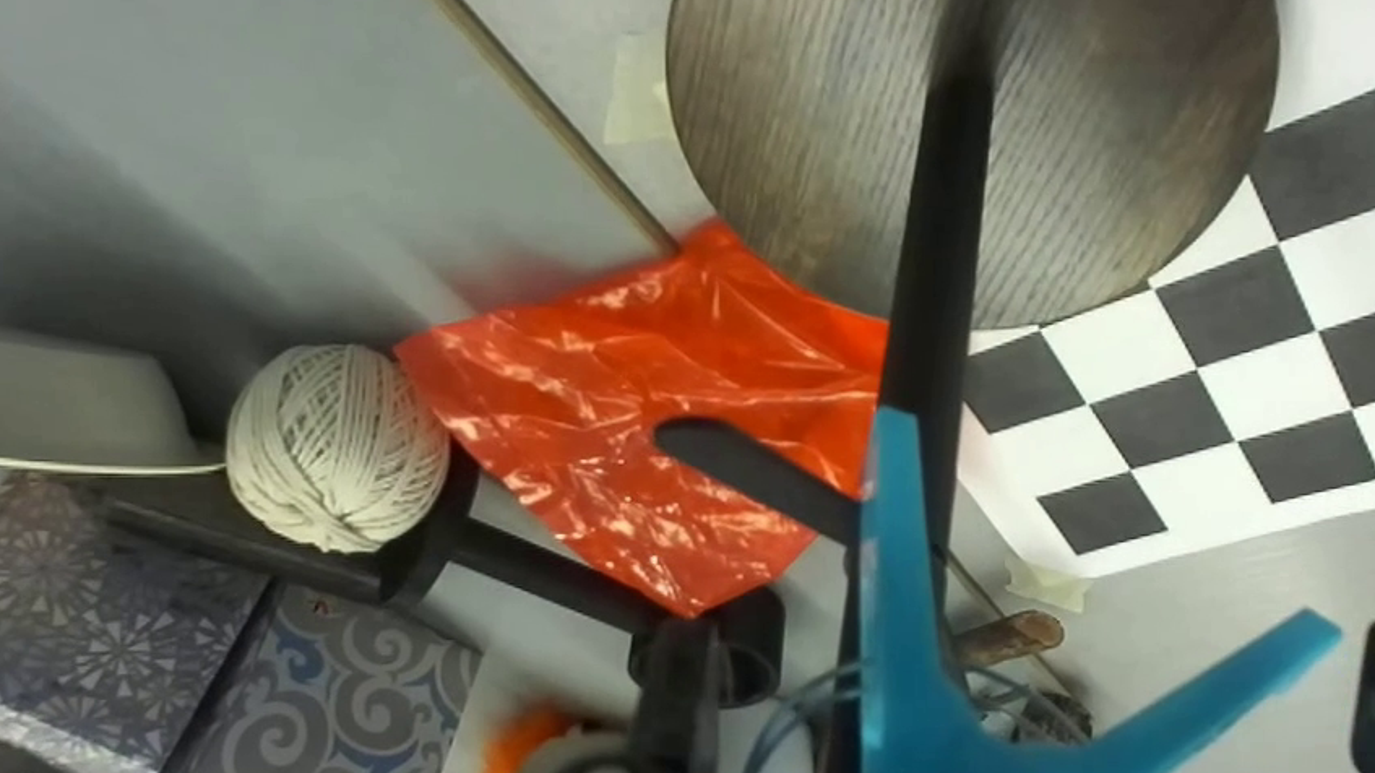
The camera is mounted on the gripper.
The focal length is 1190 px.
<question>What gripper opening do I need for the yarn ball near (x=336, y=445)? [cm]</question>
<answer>7.5 centimetres.</answer>
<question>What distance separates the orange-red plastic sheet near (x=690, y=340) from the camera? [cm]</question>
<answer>40.6 centimetres.</answer>
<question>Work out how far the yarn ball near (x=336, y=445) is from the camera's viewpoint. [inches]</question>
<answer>16.7 inches.</answer>
